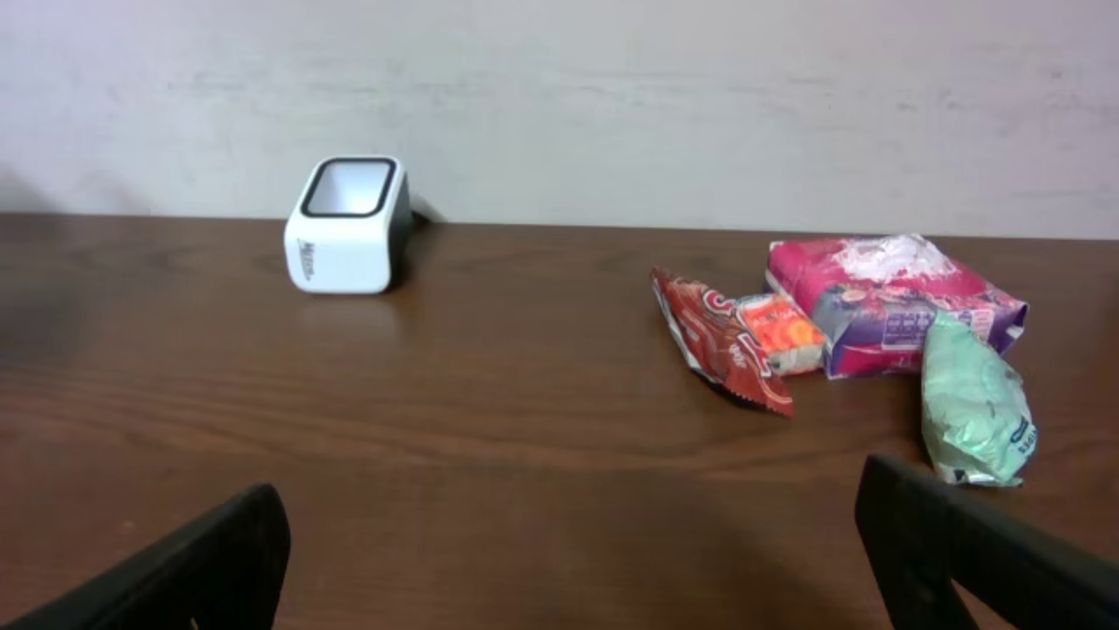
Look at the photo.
> Looking at this photo, what's the depth of the white barcode scanner (cm)?
45.7
> Jaw opening for the pale green packet @ [974, 401] (cm)?
5.3
> How far off is the white barcode scanner @ [350, 223] from the pink packet @ [889, 301] (cm)?
39.9
